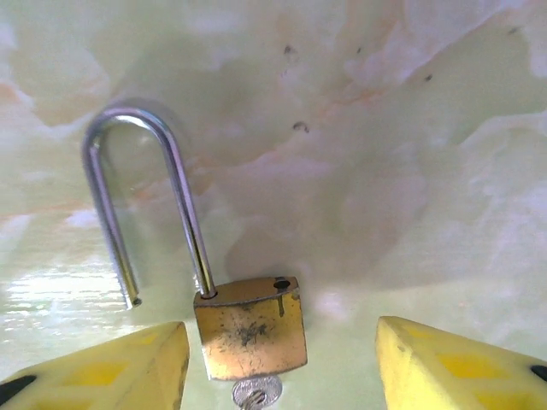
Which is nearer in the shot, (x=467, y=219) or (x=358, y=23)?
(x=358, y=23)

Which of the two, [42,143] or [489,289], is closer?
[42,143]

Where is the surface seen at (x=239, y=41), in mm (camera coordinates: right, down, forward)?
(-9, -41, 82)

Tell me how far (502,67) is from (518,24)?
1.1 cm

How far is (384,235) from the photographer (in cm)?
10.3

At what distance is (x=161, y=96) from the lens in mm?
84

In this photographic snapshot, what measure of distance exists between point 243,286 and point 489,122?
0.087 metres

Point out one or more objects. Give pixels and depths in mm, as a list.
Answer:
- padlock [250,327]: 93 mm
- key [256,393]: 113 mm

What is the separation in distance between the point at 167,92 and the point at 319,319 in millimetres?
82

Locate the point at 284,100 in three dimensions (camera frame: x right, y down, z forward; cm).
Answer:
(0.2, -2.8, 8.8)

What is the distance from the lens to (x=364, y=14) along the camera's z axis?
0.083 m

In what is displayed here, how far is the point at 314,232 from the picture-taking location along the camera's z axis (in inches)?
3.94

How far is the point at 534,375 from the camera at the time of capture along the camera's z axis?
0.201 feet

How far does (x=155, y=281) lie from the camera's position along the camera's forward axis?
0.099m

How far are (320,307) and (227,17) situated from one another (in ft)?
0.288

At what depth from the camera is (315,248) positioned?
0.333 feet

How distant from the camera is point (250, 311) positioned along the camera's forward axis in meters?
0.092
